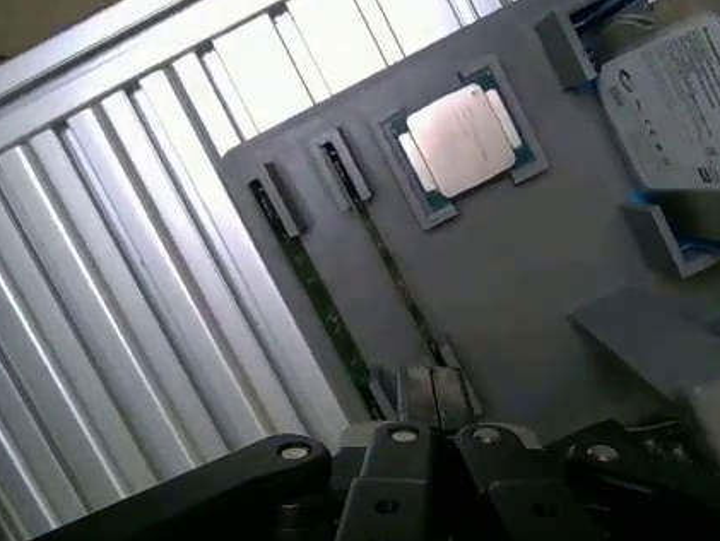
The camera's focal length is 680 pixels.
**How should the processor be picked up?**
Gently, by its edges

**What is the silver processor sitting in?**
A grey holder

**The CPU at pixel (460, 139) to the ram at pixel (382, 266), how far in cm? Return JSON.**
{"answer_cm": 7.0}

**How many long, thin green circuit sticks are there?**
There are two long, thin green circuit sticks.

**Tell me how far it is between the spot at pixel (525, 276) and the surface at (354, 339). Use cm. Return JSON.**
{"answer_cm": 8.7}

